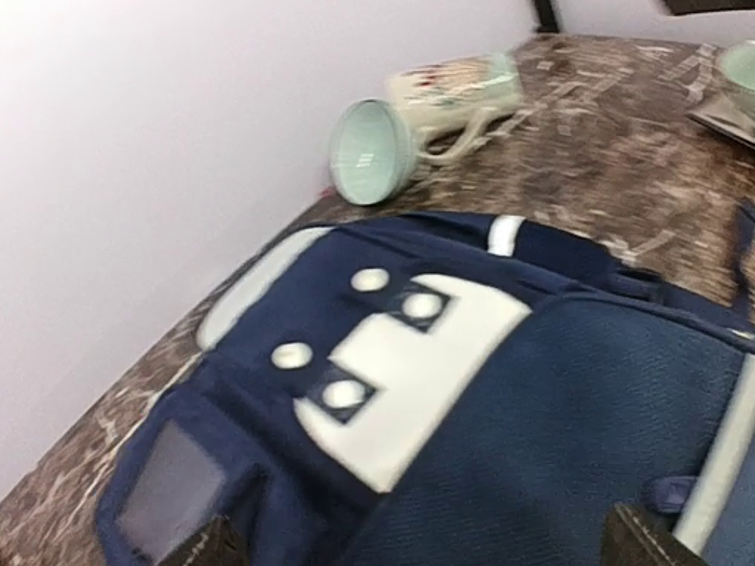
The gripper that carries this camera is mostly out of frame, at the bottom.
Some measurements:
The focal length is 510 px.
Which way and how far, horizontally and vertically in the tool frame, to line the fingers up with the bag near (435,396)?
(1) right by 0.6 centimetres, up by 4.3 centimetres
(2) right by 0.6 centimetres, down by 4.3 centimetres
2
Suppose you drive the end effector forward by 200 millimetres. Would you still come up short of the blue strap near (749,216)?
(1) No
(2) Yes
2
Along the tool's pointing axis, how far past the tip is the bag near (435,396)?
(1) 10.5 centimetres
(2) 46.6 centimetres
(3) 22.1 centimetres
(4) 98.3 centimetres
1
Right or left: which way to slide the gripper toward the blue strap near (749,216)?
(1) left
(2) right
2
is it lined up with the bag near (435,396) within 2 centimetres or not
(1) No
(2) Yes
1
